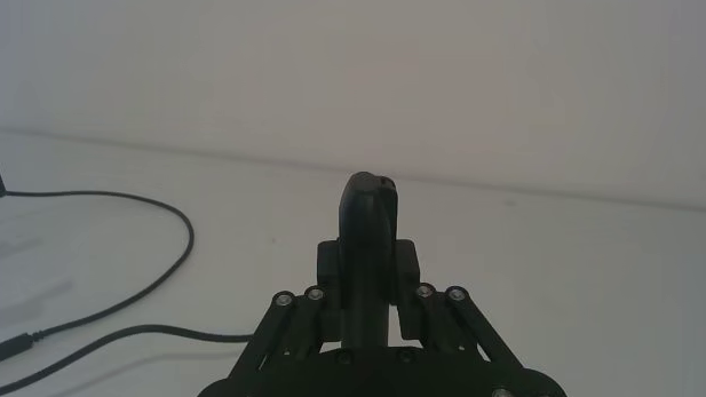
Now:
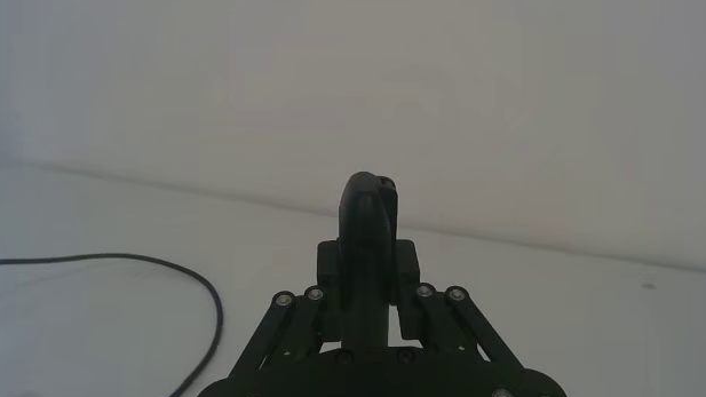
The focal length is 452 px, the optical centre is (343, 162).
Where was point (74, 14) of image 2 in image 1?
out of view
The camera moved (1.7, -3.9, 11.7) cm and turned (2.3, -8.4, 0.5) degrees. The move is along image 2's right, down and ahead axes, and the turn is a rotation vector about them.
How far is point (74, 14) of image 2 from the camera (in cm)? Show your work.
Match in image 1: out of view, so can't triangulate
Estimated depth ≈ 46.5 cm
